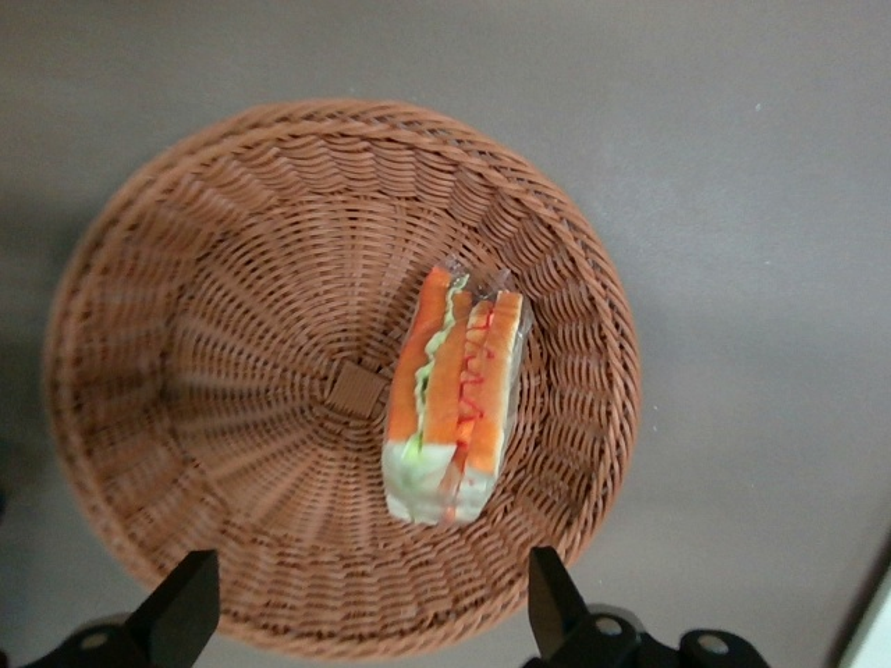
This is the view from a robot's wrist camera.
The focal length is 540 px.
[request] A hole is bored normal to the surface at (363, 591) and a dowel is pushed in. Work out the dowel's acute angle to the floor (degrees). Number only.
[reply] 43
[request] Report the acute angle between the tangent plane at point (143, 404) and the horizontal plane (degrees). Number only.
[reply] 58
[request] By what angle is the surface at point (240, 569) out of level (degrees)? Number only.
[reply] 50
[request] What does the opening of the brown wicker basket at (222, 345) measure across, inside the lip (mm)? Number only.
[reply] 274
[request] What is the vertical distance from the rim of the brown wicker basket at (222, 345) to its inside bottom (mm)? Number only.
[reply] 42
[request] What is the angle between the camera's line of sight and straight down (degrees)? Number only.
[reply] 12
